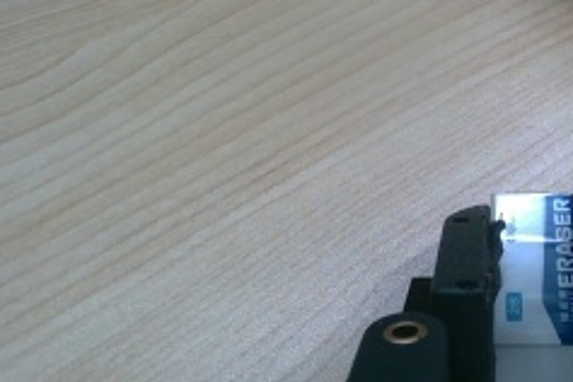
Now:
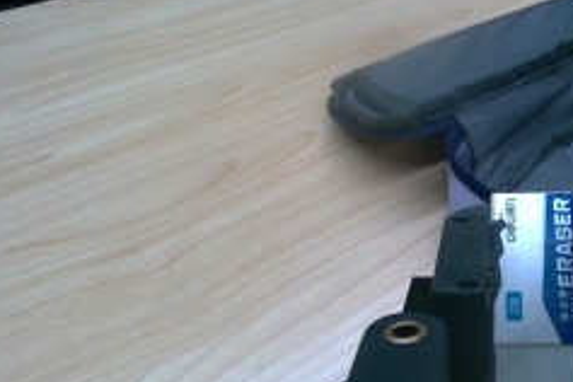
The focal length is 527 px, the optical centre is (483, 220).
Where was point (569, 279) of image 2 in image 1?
moved
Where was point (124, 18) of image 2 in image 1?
out of view
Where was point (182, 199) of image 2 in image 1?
out of view
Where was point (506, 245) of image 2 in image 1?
moved
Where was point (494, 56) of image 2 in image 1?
out of view
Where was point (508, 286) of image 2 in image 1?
moved
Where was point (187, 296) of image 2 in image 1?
out of view
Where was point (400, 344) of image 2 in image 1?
on the gripper
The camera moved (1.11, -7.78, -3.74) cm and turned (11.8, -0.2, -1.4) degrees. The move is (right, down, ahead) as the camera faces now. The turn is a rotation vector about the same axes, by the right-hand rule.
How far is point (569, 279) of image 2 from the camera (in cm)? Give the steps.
In image 1: it moved, so can't triangulate
Depth ≈ 9.8 cm
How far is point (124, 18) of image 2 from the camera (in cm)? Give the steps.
In image 1: out of view, so can't triangulate
Depth ≈ 35.6 cm
